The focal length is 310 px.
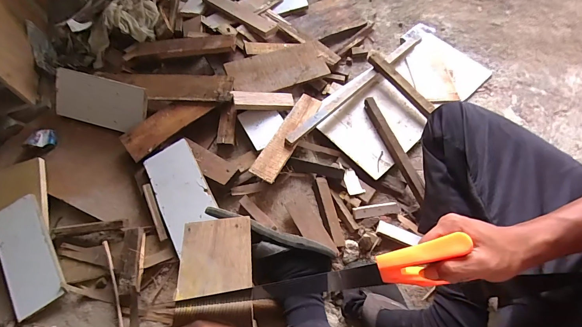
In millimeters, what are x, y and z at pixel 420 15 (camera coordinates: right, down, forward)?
(458, -523, 1085)

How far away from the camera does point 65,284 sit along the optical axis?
0.65m

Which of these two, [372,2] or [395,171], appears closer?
[395,171]

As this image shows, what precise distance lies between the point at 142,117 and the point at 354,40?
0.70 meters

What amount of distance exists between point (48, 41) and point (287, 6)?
31.91 inches

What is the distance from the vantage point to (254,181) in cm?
75.5

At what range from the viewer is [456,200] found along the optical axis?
1.777 ft

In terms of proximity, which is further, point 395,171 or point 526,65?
point 526,65

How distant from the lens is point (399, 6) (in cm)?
111.5

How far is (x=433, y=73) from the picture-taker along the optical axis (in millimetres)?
951

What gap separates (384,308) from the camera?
58.2 centimetres

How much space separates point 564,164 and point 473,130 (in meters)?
0.14

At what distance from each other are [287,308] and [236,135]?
45.7 cm

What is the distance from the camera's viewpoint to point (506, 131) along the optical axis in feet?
1.74

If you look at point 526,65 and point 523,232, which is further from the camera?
point 526,65

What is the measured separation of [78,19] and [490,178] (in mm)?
1155

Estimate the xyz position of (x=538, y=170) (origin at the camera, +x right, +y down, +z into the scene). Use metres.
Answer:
(0.385, 0.011, 0.475)

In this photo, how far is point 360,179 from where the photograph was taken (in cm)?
77.2

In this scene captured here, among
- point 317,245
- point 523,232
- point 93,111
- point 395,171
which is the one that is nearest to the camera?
point 523,232

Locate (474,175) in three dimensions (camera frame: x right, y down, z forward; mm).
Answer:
(309, 20, 514)

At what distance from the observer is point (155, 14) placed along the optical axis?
1.03m

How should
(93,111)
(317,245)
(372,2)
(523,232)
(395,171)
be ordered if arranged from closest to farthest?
(523,232) < (317,245) < (395,171) < (93,111) < (372,2)

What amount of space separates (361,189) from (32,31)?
114.6 centimetres
